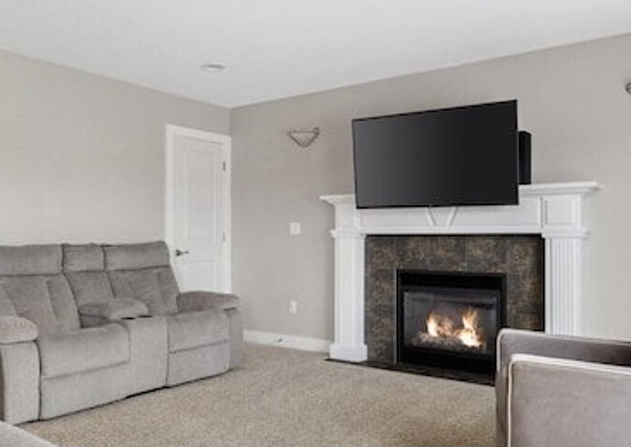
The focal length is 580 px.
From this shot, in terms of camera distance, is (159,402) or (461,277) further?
(461,277)

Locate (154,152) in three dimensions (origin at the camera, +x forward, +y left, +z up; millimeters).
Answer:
(5302, 1460, 634)

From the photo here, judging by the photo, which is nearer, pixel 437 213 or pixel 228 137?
pixel 437 213

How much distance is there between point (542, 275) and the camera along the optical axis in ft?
13.8

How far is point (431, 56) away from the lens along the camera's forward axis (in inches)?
175

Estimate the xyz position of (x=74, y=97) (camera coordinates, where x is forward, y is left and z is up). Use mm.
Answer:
(4693, 1918, 998)

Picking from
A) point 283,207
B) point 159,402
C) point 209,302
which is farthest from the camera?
point 283,207

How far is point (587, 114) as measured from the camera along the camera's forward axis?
13.4ft

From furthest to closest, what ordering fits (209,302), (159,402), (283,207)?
(283,207) > (209,302) > (159,402)

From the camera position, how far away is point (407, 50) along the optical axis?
170 inches

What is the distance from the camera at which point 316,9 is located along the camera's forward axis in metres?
3.54

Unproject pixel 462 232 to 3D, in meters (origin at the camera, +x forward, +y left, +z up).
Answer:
(4.49, -1.14, -0.07)

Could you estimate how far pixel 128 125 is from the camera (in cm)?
509

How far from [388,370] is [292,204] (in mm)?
1874

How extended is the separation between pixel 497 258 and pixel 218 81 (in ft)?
9.08

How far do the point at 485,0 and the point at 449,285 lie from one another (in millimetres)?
2158

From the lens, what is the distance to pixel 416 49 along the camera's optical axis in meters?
4.28

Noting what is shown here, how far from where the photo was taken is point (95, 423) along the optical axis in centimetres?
325

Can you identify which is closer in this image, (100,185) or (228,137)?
(100,185)

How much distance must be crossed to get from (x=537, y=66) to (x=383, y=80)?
1.28 meters

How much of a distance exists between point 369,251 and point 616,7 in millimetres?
2521

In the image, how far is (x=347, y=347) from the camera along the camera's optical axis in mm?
4966

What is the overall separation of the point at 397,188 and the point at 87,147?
8.32ft
